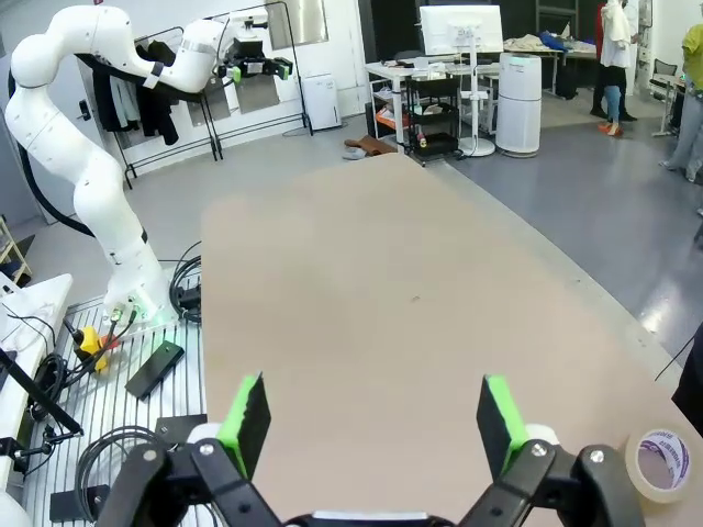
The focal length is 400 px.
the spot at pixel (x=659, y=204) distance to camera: 1.995 m
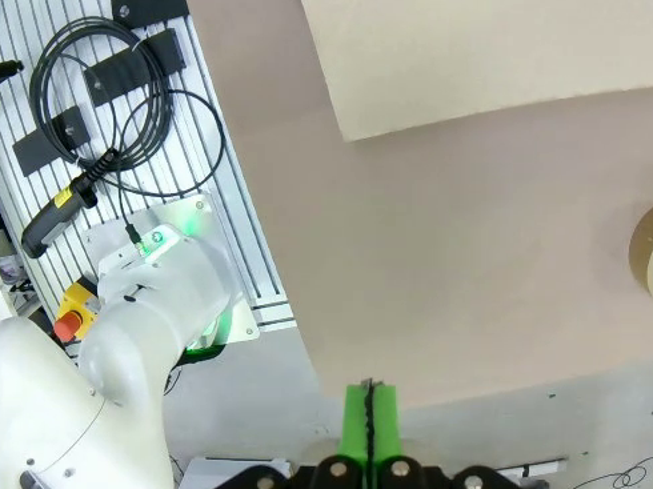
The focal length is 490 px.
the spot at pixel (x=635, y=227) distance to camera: 0.438 m
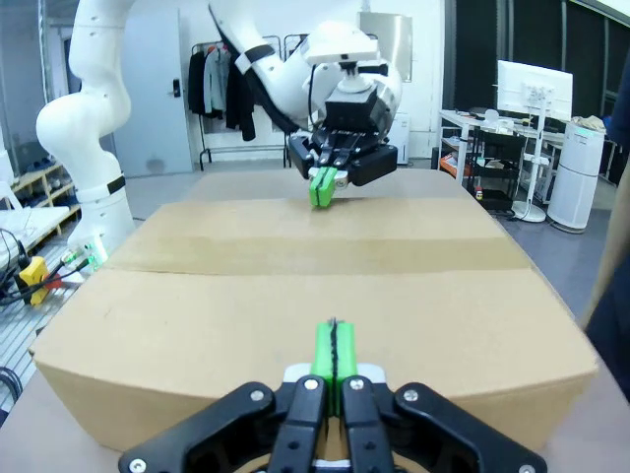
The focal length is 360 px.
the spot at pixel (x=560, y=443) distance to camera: 0.187 m
